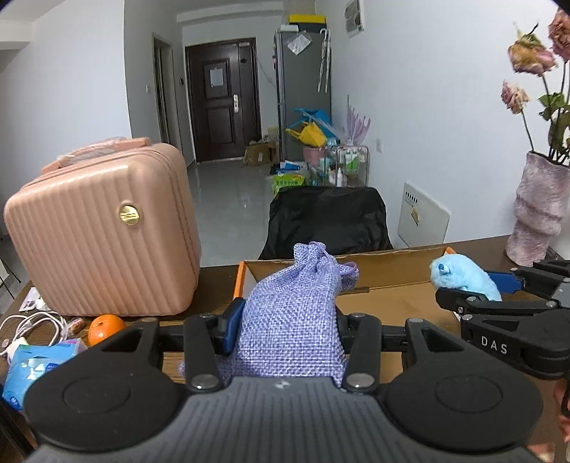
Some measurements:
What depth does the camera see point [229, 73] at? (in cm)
About 377.0 centimetres

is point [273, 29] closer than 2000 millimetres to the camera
No

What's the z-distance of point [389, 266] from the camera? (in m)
About 0.388 metres

